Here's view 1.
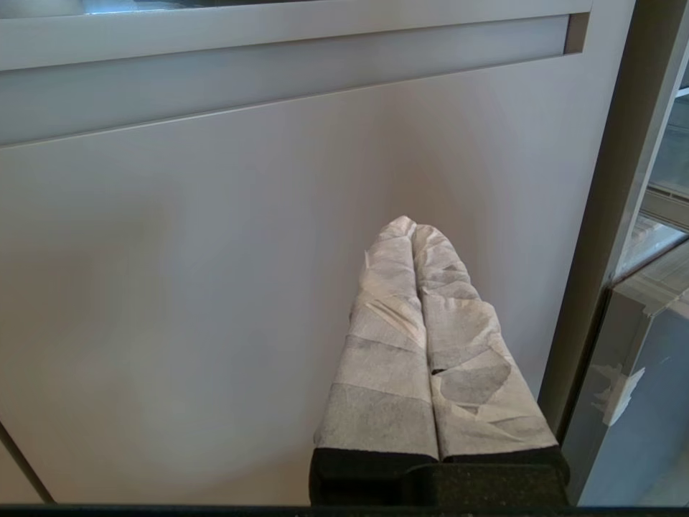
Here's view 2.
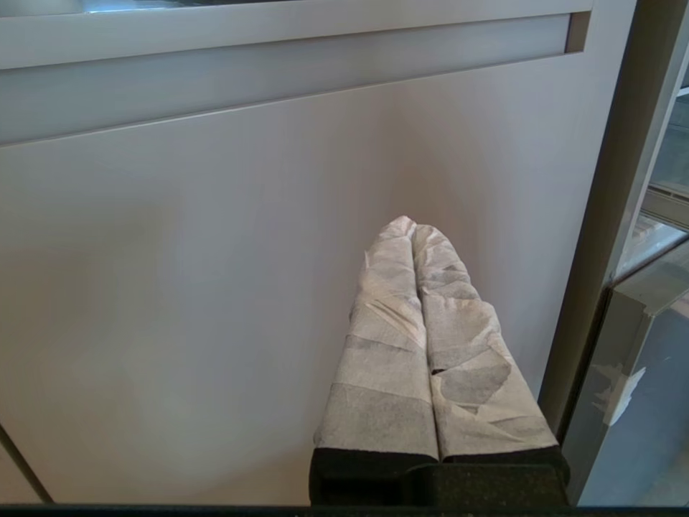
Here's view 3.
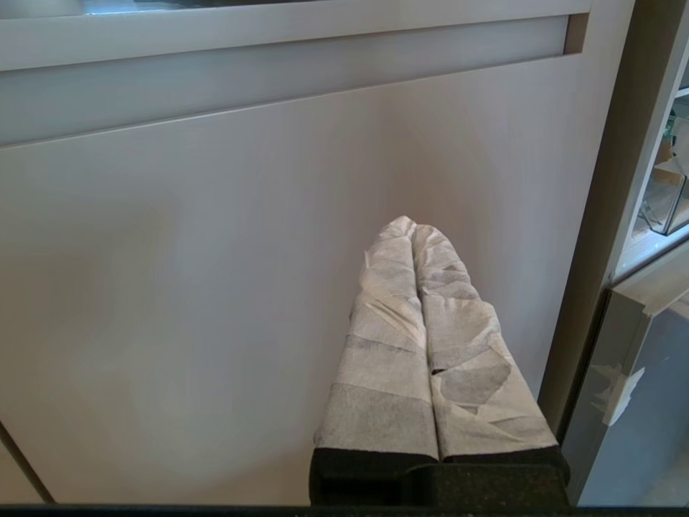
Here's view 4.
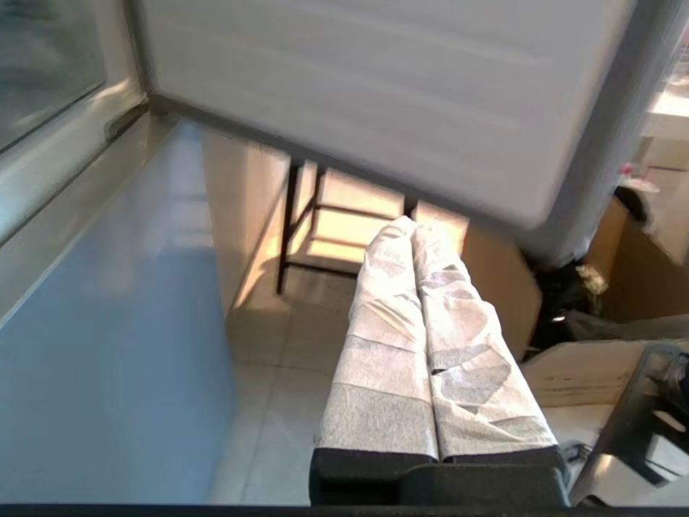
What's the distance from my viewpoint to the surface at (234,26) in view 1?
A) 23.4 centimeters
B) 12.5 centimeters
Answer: A
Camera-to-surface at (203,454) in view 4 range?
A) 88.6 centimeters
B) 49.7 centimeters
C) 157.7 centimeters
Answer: A
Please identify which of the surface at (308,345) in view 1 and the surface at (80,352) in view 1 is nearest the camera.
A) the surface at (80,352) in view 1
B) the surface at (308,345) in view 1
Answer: A
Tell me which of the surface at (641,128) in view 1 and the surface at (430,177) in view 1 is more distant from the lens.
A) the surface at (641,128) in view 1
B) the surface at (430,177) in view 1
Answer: A
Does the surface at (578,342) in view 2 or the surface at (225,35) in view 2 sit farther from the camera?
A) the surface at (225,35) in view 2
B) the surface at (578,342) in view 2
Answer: B
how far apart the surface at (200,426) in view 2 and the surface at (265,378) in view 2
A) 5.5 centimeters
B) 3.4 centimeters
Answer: A
